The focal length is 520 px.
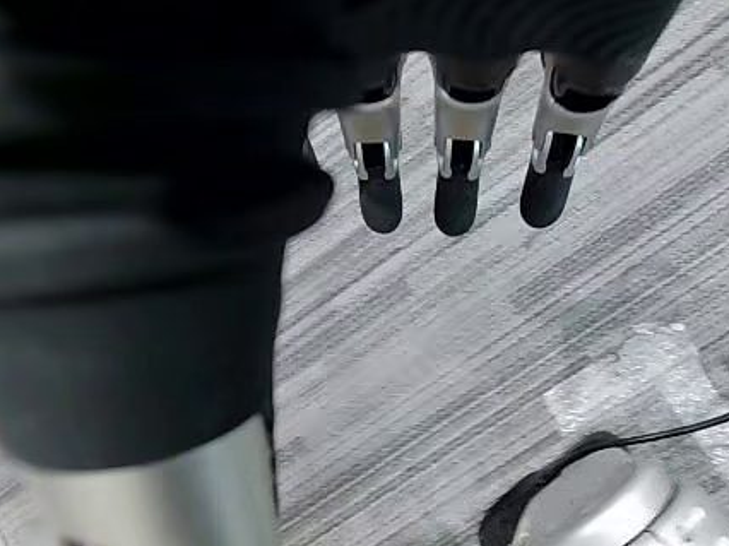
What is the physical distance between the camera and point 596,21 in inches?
2.81

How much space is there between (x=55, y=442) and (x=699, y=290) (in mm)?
707

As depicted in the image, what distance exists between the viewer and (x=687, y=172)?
0.653 meters

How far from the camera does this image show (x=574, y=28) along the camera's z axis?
0.072 meters

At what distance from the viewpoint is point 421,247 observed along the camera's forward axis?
0.746 metres

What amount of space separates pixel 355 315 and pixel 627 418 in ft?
1.280

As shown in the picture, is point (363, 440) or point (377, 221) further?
point (363, 440)

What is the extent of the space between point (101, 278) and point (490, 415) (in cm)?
63.8

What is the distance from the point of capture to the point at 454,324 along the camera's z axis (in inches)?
27.36

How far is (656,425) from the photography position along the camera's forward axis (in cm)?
57.7

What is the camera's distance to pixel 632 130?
27.28 inches

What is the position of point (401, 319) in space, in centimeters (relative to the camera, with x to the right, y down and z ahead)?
(5.2, 6.5, 72.3)

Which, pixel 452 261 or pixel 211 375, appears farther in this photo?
pixel 452 261

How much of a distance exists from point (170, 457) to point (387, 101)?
4.53 inches

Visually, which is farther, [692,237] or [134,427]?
[692,237]

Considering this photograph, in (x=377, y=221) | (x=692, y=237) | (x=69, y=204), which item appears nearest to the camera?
(x=69, y=204)

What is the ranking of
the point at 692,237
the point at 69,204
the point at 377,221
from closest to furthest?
the point at 69,204, the point at 377,221, the point at 692,237

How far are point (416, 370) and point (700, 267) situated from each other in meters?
0.386

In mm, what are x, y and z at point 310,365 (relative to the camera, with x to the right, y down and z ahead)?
(-78, 135, 750)

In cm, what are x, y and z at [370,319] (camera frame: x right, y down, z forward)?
(0.9, 6.7, 73.9)

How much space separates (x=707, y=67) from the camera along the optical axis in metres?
0.684

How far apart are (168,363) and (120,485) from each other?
18mm

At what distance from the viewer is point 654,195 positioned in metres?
0.658
